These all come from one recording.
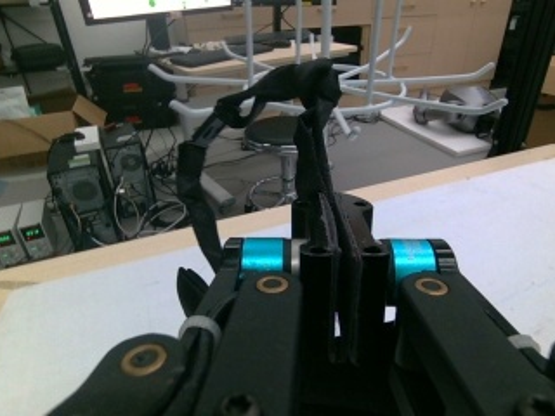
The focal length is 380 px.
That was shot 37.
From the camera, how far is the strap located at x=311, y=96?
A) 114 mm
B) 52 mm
A)

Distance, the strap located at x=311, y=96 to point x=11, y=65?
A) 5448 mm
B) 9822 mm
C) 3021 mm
C)

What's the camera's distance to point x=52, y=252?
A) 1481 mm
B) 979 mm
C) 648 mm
A)

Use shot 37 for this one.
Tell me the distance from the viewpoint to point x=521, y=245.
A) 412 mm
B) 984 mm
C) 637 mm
A)

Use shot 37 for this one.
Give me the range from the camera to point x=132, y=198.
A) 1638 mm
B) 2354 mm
A)

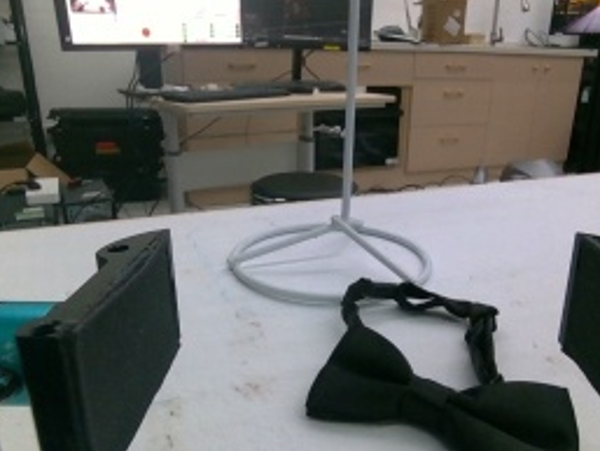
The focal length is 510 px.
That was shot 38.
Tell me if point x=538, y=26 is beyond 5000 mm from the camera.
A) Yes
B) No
B)

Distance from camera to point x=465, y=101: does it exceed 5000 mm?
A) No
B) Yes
A)

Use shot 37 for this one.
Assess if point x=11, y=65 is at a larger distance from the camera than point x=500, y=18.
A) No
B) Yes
A)

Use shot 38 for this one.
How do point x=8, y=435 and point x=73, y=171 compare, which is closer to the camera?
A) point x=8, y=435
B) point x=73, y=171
A)

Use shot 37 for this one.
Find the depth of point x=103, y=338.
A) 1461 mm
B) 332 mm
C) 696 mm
B)

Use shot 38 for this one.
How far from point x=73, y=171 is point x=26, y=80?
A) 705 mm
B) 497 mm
B)

